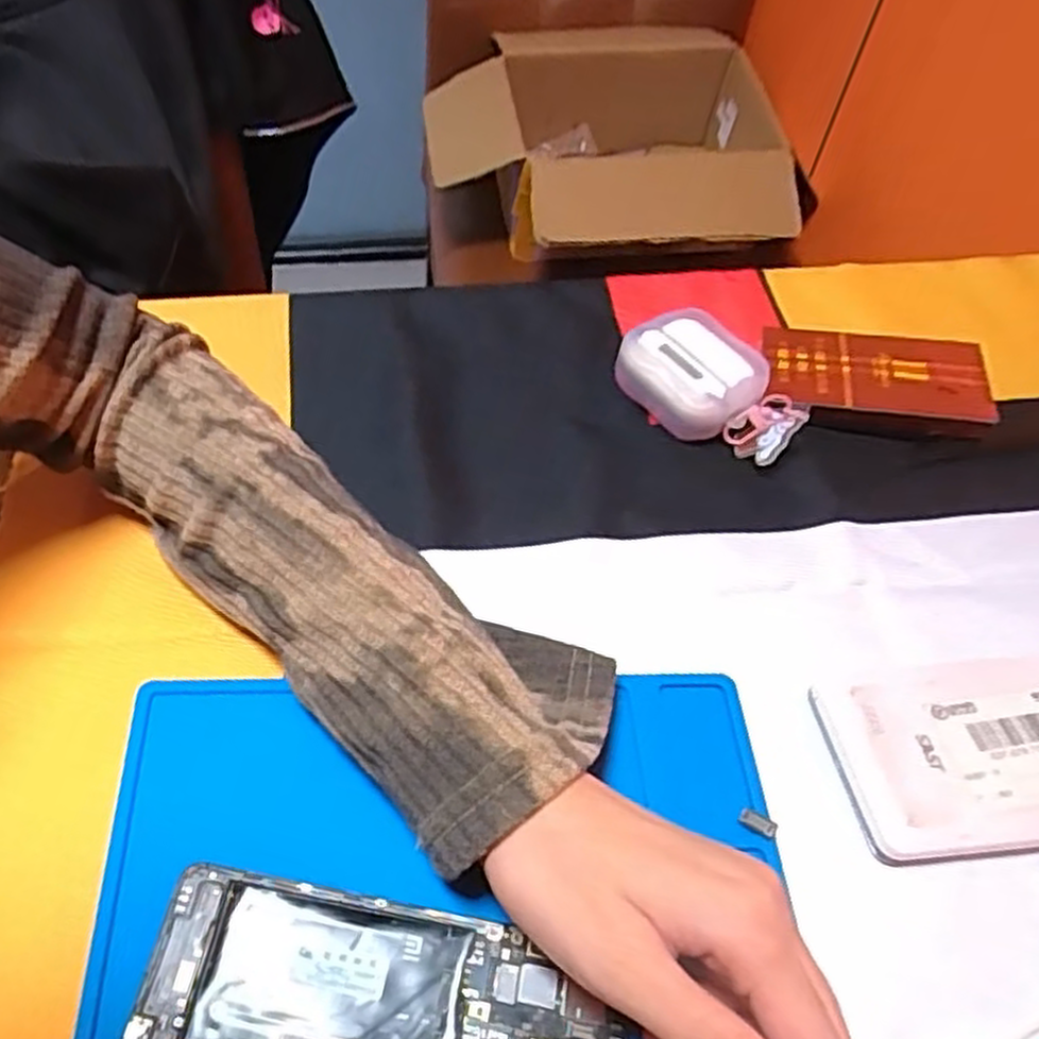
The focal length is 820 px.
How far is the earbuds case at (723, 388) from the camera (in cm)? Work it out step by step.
Edge pixels: (629, 329), (787, 447)
True span ≈ 9.4 cm
Span in pixels = √((787 - 629)² + (447 - 329)²) = 197 px
Depth = focal length · true span / span in pixels = 820 · 9.4 / 197 = 39.1 cm
